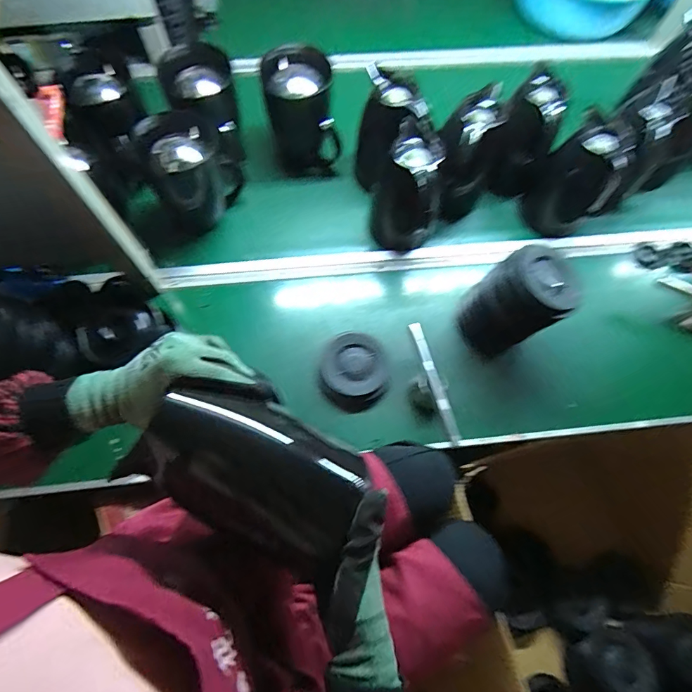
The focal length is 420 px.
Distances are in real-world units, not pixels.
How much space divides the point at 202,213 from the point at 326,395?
1.357 ft

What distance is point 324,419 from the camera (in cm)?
67.6

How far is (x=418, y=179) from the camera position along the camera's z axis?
2.097ft

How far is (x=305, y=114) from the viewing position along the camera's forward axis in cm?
72.0

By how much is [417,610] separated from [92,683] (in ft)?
1.25

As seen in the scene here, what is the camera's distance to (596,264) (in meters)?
0.77

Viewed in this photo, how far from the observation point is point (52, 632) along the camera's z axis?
0.23 meters

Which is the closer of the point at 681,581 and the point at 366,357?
the point at 366,357

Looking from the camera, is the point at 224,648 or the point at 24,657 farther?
the point at 224,648

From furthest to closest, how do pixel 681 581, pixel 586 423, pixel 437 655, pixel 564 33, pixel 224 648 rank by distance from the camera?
pixel 564 33
pixel 681 581
pixel 586 423
pixel 437 655
pixel 224 648

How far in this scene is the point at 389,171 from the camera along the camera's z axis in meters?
0.71

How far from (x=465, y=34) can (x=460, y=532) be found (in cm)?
127.0

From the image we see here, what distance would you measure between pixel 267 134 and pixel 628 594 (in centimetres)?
117.6

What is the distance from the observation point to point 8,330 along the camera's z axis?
0.53m

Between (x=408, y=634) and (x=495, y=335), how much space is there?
17.22 inches

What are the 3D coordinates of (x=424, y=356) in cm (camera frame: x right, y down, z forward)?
(12.1, 1.7, 64.9)

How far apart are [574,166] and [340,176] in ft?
1.36

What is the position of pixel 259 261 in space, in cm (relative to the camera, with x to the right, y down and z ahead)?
(-16.0, -15.7, 77.2)

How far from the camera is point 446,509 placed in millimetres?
601

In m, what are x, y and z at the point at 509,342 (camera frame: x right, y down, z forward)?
(0.264, -0.006, 0.676)

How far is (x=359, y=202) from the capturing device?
768mm

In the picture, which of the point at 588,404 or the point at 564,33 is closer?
the point at 588,404

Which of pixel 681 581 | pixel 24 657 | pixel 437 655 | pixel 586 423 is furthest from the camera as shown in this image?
pixel 681 581
